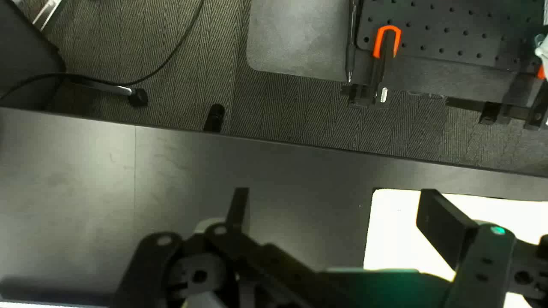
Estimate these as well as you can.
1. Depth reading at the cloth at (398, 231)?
0.525m
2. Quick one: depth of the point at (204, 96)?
1.260m
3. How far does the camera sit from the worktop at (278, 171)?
0.506m
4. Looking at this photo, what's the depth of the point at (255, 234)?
0.535m
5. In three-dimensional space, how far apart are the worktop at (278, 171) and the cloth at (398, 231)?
0.225m
